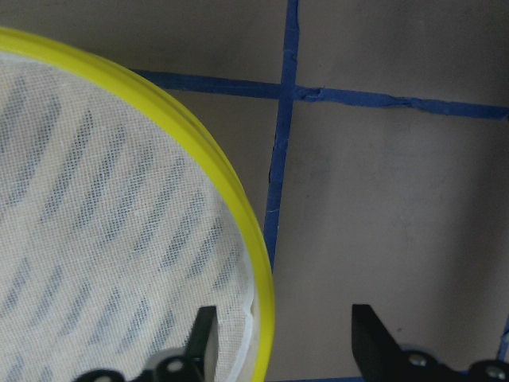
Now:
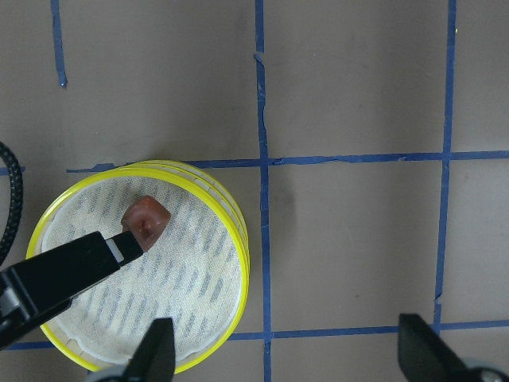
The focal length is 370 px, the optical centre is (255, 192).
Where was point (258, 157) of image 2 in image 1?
[277, 81]
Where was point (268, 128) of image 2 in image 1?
[304, 27]
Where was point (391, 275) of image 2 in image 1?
[454, 300]
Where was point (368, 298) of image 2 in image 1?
[415, 332]
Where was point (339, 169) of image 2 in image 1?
[413, 122]
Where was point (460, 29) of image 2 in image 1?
out of view
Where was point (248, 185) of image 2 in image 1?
[253, 132]
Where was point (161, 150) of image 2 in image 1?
[84, 38]
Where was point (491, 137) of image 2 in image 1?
out of view
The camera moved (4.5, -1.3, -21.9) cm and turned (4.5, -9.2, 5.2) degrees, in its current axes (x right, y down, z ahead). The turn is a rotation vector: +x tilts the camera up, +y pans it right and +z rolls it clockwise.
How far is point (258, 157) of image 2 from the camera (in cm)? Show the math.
In image 1: (277, 81)
Lens distortion: small
Corrected for the turn = (277, 81) rotated by (-4.5, 9.2, -5.2) degrees = (328, 106)
Parallax in x = 328 − 258 = 70 px
Pixels from centre = 328 − 255 = 73 px
Depth = (focal length × move right − pixels from centre × move ahead) ÷ parallax = (370 × 4.5 − 73 × (-21.9)) ÷ 70 = (1665 − (-1598.7)) ÷ 70 = 3263.7 ÷ 70 = 46.6 cm
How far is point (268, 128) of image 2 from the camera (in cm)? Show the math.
In image 1: (304, 27)
Lens distortion: small
Corrected for the turn = (304, 27) rotated by (-4.5, 9.2, -5.2) degrees = (350, 50)
Parallax in x = 350 − 268 = 82 px
Pixels from centre = 350 − 255 = 95 px
Depth = (focal length × move right − pixels from centre × move ahead) ÷ parallax = (370 × 4.5 − 95 × (-21.9)) ÷ 82 = (1665 − (-2080.5)) ÷ 82 = 3745.5 ÷ 82 = 45.7 cm
